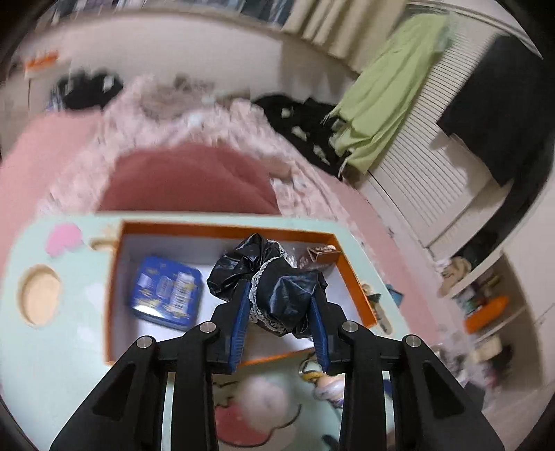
> Which is closer to the camera if you compare the spot at pixel <269, 283> and the spot at pixel <336, 321>?
The spot at pixel <336, 321>, it seems.
> Compared to the spot at pixel <326, 367>, how much farther from the lens is the spot at pixel <329, 264>, in centimeters?
That's about 19.2 cm.
> The spot at pixel <220, 330> is less than 6 cm from camera, true? True or false?
false
> By how much does the camera's distance to the spot at pixel <103, 215> exceed its distance to the spot at pixel <319, 302>, in centimeters?
The spot at pixel <103, 215> is farther by 12.2 cm.
> Please estimate how far the spot at pixel <336, 321> lies from the spot at pixel <220, 330>. I need it in centimeters.
I get 4.7 cm.
